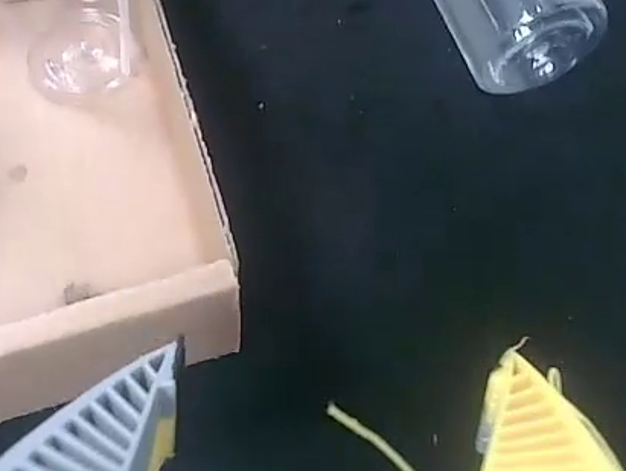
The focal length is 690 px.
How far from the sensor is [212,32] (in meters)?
0.245

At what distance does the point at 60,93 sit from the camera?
9.11 inches

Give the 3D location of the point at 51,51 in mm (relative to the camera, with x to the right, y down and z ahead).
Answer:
(-92, -65, 236)

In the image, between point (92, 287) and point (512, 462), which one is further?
point (92, 287)

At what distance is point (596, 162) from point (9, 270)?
0.187m

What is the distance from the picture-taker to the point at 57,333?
0.147 meters

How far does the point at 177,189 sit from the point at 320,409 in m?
0.082

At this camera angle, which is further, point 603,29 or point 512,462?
point 603,29

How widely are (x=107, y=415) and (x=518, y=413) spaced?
0.224ft

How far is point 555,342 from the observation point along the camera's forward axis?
204 millimetres

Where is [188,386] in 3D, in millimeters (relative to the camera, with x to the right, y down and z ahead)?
(-35, 43, 194)

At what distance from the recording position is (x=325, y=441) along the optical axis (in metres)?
0.189

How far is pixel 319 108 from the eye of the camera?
232mm

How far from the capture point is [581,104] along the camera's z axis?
238 mm

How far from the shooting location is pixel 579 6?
222mm

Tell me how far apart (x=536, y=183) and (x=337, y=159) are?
0.206 feet

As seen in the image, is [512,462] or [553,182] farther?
[553,182]

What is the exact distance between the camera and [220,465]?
0.609 ft

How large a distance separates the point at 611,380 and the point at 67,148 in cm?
17.9

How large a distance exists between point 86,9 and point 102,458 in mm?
183

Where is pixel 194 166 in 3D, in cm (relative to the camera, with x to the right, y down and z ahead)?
(-3.3, -1.9, 19.0)
